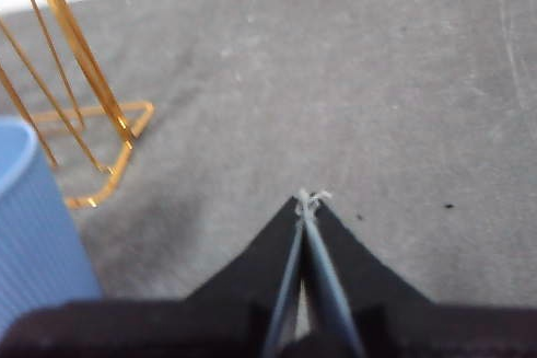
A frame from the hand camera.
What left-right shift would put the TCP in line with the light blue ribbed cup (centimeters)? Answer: 12.8 centimeters left
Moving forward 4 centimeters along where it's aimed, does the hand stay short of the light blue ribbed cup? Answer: yep
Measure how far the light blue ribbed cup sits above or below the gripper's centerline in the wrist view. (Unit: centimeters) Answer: 6.8 centimeters down
